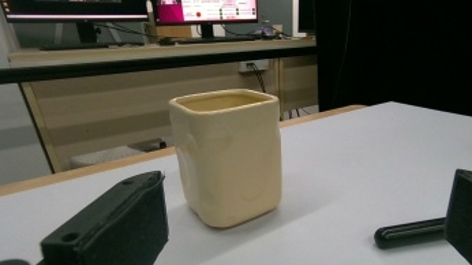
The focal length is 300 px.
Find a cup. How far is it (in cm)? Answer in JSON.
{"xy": [227, 157], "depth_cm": 23.8}
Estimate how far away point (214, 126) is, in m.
0.224
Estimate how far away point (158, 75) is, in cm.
136.6
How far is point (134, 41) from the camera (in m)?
1.732
